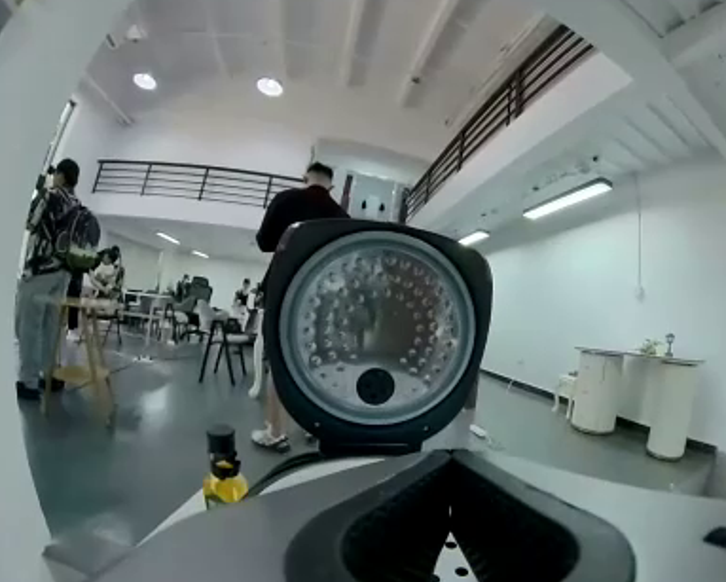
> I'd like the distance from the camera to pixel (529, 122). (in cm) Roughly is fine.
204
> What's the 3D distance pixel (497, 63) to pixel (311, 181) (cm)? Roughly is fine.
551
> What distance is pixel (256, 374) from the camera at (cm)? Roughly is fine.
267
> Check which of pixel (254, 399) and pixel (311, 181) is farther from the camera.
pixel (254, 399)
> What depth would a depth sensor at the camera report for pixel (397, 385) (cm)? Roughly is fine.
34
